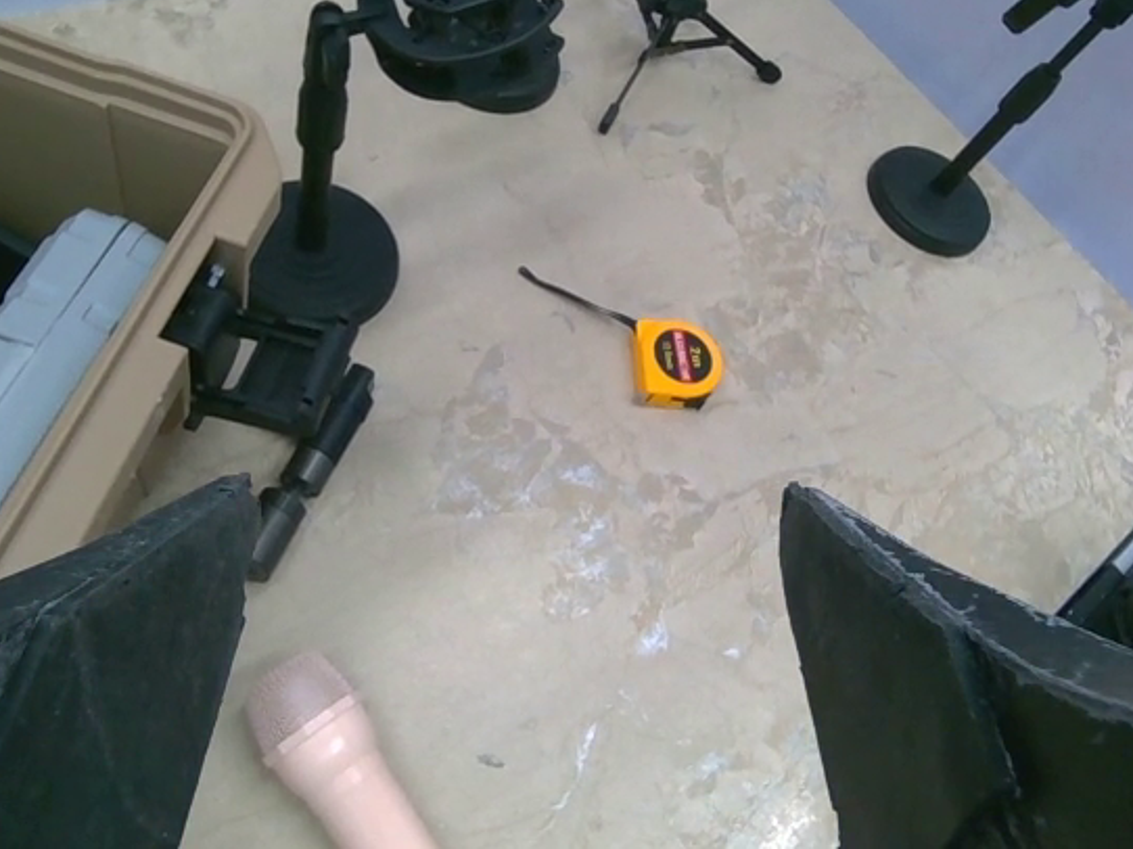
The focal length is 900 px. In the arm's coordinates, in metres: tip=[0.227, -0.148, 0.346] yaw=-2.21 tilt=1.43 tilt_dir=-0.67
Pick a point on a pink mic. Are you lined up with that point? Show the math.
Pink mic: pixel (304, 714)
Where the gripper would land, going straight down: (371, 780)
Offset right in the image: about -0.032 m
Offset up in the image: about 0.023 m
Image right, in the arm's axes = (cos(yaw), sin(yaw)) = (cos(-2.21), sin(-2.21)) = (-0.597, -0.803)
Image up, in the arm's axes = (-sin(yaw), cos(yaw)) = (0.803, -0.597)
Move = offset right * image right + offset up * image up = -0.032 * (-0.597, -0.803) + 0.023 * (0.803, -0.597) = (0.038, 0.012) m
New position = tip + move = (0.227, -0.148) + (0.038, 0.012) = (0.265, -0.136) m
Distance to move = sqrt(0.038^2 + 0.012^2) = 0.040 m
Lined up (within 0.02 m)? 0.040 >= 0.02, so no
